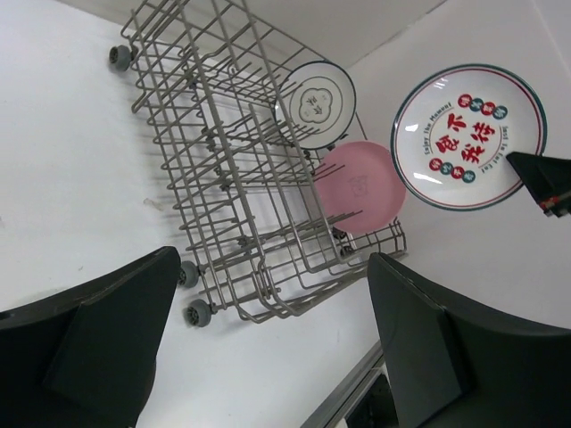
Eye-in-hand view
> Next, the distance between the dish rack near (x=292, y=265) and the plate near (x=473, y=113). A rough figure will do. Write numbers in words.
Three hundred eighty-five millimetres.
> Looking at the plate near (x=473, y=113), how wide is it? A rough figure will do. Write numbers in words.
One hundred sixty-four millimetres.
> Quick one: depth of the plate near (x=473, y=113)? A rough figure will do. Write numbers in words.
Four hundred eighty-six millimetres.
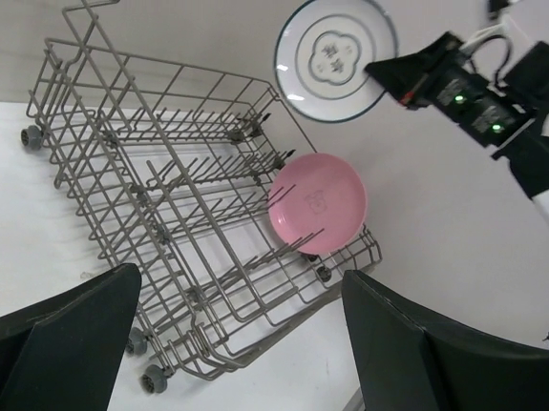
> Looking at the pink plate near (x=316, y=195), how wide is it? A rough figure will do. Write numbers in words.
One hundred ninety-one millimetres.
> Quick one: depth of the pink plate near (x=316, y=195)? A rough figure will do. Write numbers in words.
Seven hundred fifty-five millimetres.
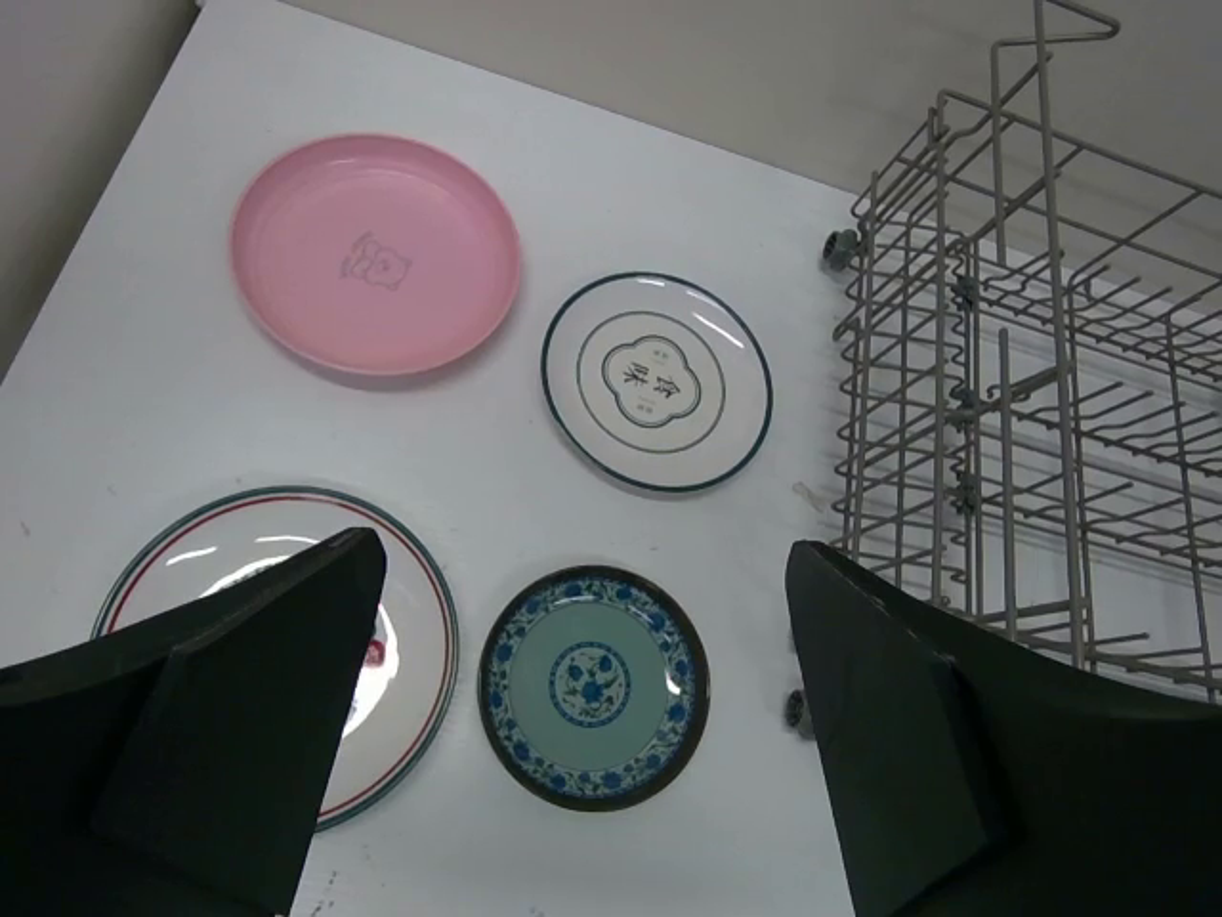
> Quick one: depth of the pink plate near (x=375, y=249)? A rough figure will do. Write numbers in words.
Five hundred forty-seven millimetres.
